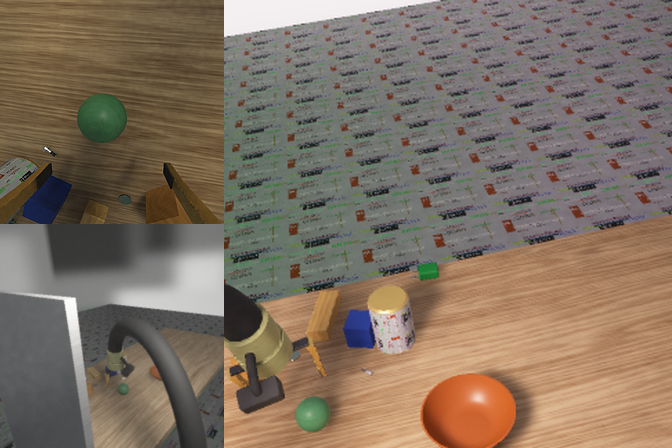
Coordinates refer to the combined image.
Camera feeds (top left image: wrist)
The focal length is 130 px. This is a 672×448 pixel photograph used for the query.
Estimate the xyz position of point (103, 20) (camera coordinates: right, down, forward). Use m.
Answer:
(-0.009, -0.100, 0.145)

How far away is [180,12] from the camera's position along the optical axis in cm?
12.4

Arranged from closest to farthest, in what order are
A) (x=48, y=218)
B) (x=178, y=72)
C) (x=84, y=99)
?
(x=178, y=72) → (x=84, y=99) → (x=48, y=218)

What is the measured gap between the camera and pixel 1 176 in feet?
0.72

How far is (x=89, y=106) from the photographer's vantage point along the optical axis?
0.441ft

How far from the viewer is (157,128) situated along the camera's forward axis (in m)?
0.17

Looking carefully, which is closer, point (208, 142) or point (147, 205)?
point (208, 142)

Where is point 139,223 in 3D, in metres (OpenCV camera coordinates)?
(0.055, 0.220, 0.256)

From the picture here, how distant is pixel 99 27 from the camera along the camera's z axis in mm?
149

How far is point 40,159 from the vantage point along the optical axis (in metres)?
0.25

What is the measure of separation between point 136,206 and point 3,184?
216mm

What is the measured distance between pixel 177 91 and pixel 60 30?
155 mm

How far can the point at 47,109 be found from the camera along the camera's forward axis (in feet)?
0.68

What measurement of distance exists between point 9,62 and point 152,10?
19.2 centimetres

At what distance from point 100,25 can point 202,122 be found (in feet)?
0.55

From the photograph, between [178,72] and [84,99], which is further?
[84,99]

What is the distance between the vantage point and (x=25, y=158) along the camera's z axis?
10.20 inches
